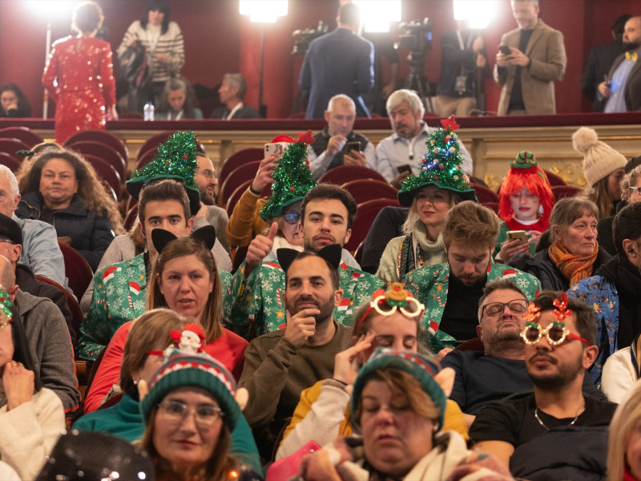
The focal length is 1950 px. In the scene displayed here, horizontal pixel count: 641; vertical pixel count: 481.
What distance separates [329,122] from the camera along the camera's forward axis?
40.9 feet

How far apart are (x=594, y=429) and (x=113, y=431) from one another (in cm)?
134

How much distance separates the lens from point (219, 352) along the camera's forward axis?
6556 mm

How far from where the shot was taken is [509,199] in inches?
376

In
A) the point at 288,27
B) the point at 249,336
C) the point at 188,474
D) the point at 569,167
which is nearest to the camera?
the point at 188,474

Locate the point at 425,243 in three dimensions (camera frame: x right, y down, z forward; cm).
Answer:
(44, 1, 817)

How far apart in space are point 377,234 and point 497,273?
1492mm

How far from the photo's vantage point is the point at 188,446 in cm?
445

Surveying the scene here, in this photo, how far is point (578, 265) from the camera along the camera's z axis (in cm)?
794

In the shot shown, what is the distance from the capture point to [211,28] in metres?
24.6

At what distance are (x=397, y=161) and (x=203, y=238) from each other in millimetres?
5344

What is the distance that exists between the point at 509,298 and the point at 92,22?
8906 mm

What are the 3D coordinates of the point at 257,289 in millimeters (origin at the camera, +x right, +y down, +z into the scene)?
(-236, 182, 7326)

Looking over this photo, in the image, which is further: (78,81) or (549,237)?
(78,81)

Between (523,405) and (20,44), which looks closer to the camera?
(523,405)

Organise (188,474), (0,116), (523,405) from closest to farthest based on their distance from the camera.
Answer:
(188,474)
(523,405)
(0,116)

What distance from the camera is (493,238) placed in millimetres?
7338

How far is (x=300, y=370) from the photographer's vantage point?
20.7 ft

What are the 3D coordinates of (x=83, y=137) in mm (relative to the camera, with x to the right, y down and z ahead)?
(-1801, -783, 14836)

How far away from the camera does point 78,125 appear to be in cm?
1539

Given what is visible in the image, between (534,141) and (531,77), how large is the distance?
1259 mm

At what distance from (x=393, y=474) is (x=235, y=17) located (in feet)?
67.8

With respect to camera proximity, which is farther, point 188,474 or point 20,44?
point 20,44
